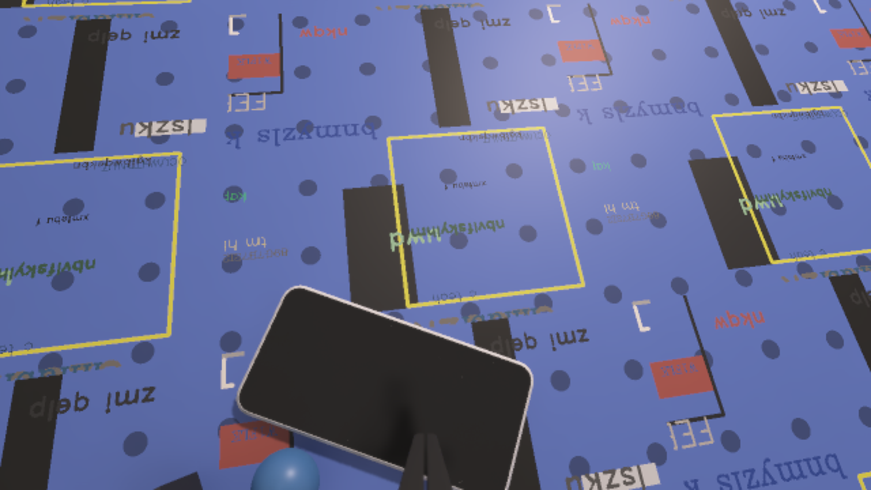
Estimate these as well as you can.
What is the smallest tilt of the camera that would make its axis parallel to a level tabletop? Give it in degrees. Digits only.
70

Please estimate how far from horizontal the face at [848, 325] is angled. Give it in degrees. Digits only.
0

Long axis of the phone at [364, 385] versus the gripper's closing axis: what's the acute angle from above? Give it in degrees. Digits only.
19

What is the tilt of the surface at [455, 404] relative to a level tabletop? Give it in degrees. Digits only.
0

